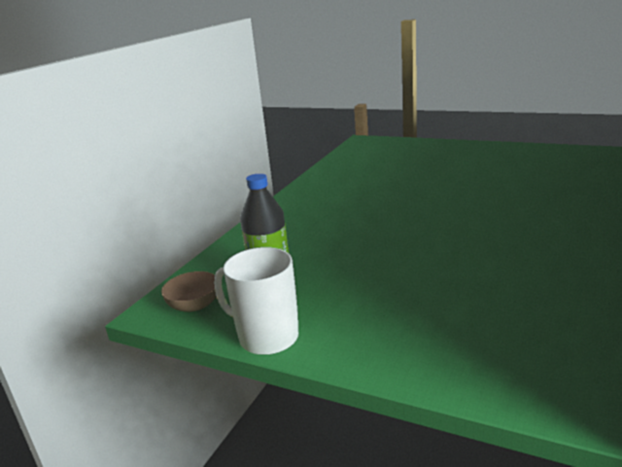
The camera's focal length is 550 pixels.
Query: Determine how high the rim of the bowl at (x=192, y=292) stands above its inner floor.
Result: about 28 mm
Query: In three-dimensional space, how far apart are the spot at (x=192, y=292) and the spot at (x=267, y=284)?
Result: about 241 mm
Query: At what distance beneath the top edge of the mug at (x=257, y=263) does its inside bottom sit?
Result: about 110 mm
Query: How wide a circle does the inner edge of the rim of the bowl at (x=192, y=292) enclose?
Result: about 85 mm
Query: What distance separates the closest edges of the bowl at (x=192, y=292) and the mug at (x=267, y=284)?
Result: about 43 mm
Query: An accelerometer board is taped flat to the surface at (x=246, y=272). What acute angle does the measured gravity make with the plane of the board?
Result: about 1°
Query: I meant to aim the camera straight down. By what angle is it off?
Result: about 64°
